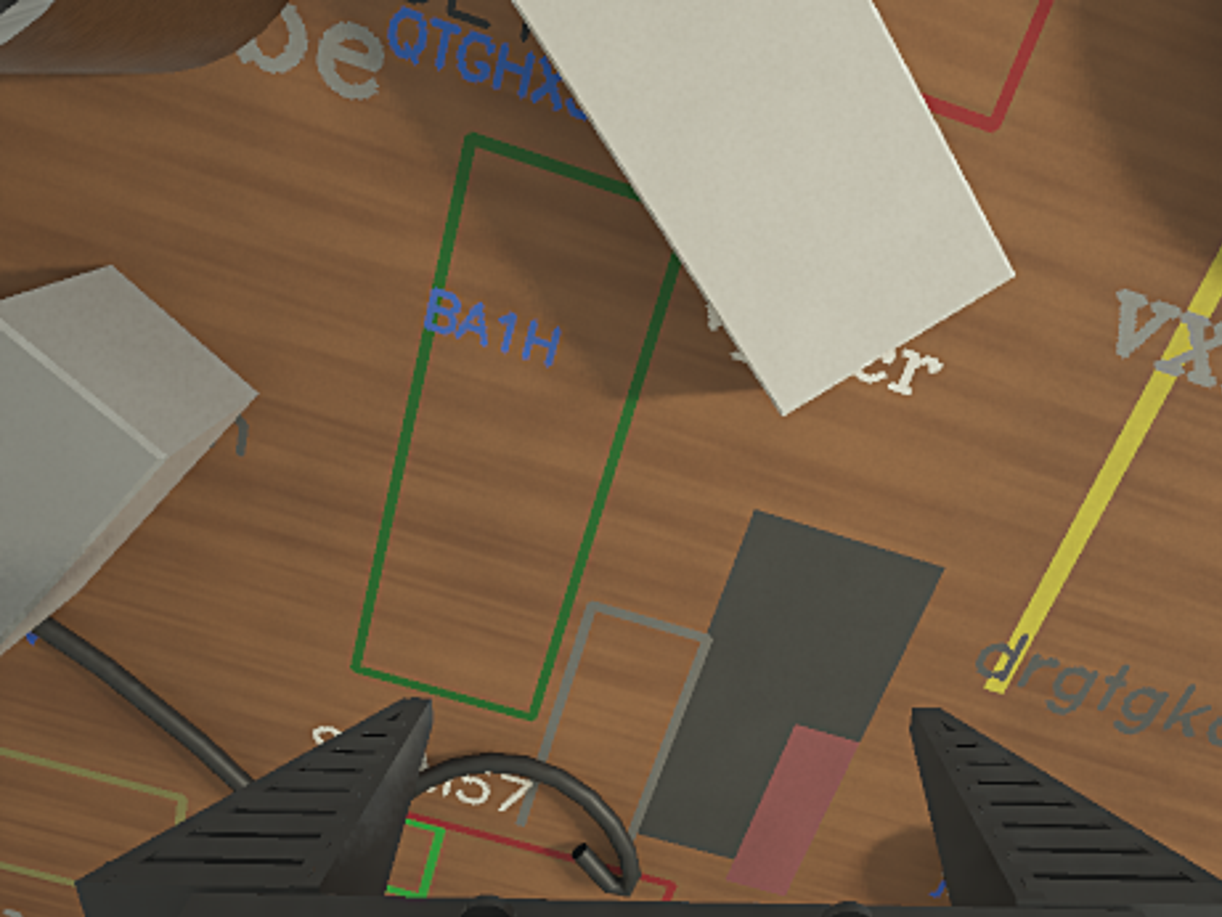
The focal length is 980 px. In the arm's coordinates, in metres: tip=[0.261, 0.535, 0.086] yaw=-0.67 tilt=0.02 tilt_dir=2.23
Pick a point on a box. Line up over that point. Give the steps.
Box: at (783, 170)
Spot straight below the gripper: (687, 445)
Gap right in the picture ≈ 0.018 m
Gap up in the picture ≈ 0.068 m
Picture right, in the arm's axes = (cos(yaw), sin(yaw)) = (cos(-0.67), sin(-0.67)) = (0.784, -0.621)
Picture up, in the arm's axes = (-sin(yaw), cos(yaw)) = (0.621, 0.784)
Move = gap right * picture right + gap up * picture up = 0.018 * (0.784, -0.621) + 0.068 * (0.621, 0.784) = (0.056, 0.042) m
New position = tip + move = (0.261, 0.535) + (0.056, 0.042) = (0.317, 0.577) m
Distance to move = sqrt(0.056^2 + 0.042^2) = 0.070 m
Lined up to begin with (within 0.02 m)? 0.070 >= 0.02, so no
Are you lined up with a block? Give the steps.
Block: at (94, 430)
Spot straight below the gripper: (687, 445)
Gap right in the picture ≈ -0.121 m
Gap up in the picture ≈ 0.018 m
Picture right, in the arm's axes = (cos(yaw), sin(yaw)) = (cos(-0.67), sin(-0.67)) = (0.784, -0.621)
Picture up, in the arm's axes = (-sin(yaw), cos(yaw)) = (0.621, 0.784)
Move = gap right * picture right + gap up * picture up = -0.121 * (0.784, -0.621) + 0.018 * (0.621, 0.784) = (-0.084, 0.089) m
New position = tip + move = (0.261, 0.535) + (-0.084, 0.089) = (0.177, 0.624) m
Distance to move = sqrt((-0.084)^2 + 0.089^2) = 0.122 m
Lined up (within 0.02 m)? 0.122 >= 0.02, so no
